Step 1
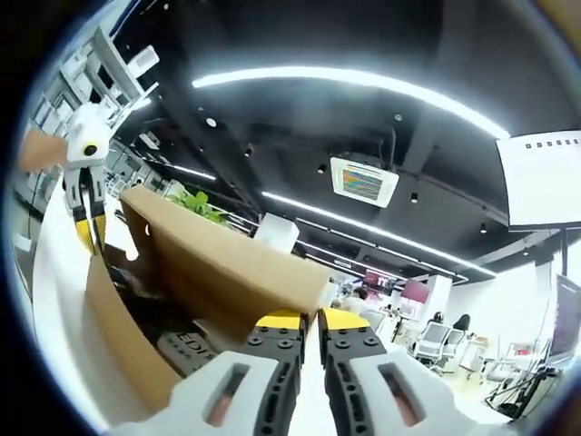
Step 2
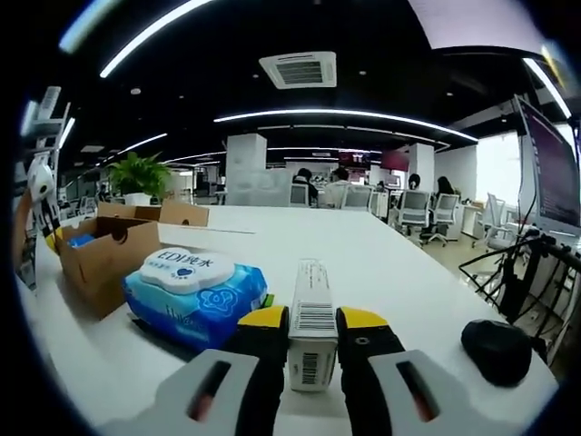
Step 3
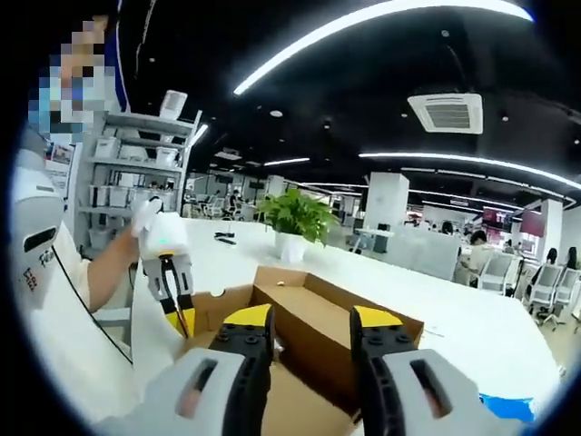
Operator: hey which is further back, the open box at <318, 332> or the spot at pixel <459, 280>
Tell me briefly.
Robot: The spot at pixel <459, 280> is further away.
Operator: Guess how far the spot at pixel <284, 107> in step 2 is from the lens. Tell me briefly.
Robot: Roughly 11.4 ft.
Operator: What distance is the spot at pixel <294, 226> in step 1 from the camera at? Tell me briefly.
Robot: Maybe 19.8 ft.
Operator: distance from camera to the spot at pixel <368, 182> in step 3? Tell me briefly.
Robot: 17.0 ft from the camera.
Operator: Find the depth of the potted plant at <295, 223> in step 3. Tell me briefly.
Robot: It's about 2.7 ft away.
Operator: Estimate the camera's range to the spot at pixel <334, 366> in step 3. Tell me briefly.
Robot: It's about 0.7 ft away.
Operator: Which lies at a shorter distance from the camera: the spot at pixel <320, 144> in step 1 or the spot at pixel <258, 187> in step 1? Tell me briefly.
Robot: The spot at pixel <320, 144> in step 1 is the nearer one.
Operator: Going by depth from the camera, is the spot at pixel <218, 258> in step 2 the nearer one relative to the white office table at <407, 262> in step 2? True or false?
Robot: True.
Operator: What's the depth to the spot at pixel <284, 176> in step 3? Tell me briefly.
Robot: Roughly 17.2 ft from the viewpoint.
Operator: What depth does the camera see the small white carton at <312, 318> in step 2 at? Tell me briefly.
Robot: It's 0.3 ft away.
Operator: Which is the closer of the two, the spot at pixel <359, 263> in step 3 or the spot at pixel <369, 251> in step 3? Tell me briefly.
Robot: It looks like the spot at pixel <359, 263> in step 3 is nearer.
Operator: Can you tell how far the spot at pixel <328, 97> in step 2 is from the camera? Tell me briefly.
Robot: 10.0 ft, roughly.
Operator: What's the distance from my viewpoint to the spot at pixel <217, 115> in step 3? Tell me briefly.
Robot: 10.5 ft from the camera.
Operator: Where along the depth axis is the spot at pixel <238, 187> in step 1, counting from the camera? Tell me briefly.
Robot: Estimated at 15.8 ft.
